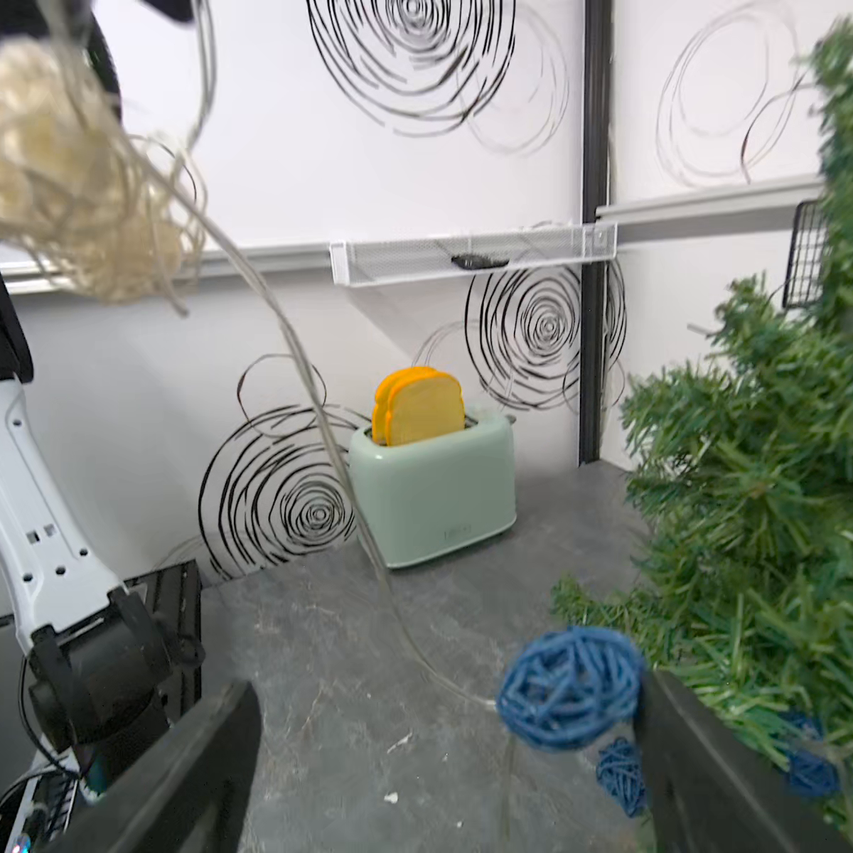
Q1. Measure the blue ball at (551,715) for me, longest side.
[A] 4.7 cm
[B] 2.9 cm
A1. B

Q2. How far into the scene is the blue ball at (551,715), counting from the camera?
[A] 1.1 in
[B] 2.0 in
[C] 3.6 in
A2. C

